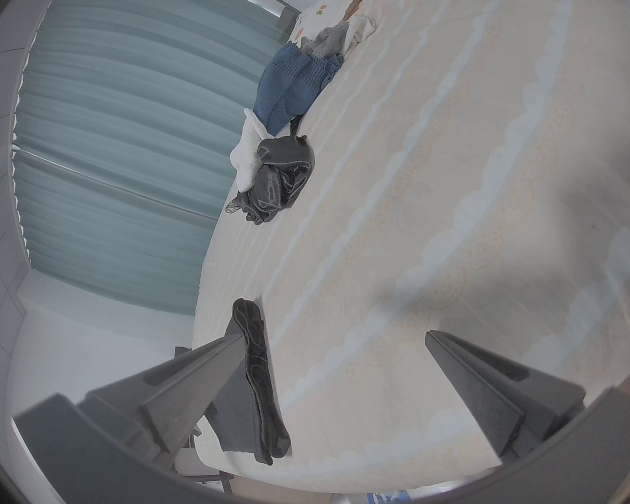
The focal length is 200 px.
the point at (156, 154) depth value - 1.22 m
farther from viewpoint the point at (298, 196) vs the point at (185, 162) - the point at (185, 162)
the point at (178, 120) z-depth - 1.13 m
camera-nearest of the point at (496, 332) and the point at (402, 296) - the point at (496, 332)
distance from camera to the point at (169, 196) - 1.47 m
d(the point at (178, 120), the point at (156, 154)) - 0.32 m
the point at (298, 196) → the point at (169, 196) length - 1.76 m
